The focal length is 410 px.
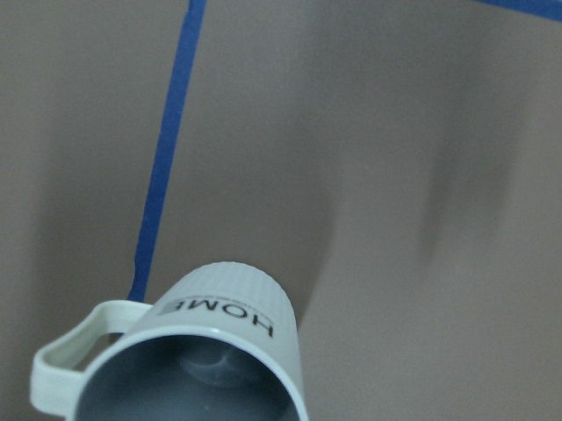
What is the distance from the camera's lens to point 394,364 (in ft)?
0.771

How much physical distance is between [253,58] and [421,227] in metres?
0.130

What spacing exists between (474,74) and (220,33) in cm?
13.6

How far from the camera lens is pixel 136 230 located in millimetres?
228

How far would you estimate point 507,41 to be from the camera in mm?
212

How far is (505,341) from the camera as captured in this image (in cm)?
23.2

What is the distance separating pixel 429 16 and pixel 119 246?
209 mm

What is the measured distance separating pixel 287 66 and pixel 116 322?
0.549 ft

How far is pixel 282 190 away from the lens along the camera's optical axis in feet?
0.735

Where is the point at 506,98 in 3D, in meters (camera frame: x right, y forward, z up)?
(0.119, 0.216, 0.059)

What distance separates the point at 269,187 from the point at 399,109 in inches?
3.22

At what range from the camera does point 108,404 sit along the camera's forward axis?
0.157 m

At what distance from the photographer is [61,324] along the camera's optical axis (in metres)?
0.236

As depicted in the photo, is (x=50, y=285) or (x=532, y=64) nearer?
(x=532, y=64)

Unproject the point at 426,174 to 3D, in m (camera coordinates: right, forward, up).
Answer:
(0.079, 0.221, 0.019)

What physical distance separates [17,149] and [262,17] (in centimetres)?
15.3

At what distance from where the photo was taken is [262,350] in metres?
0.135

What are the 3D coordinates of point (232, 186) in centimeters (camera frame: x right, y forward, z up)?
(-2.8, 22.4, 1.3)

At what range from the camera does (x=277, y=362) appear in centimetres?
13.5
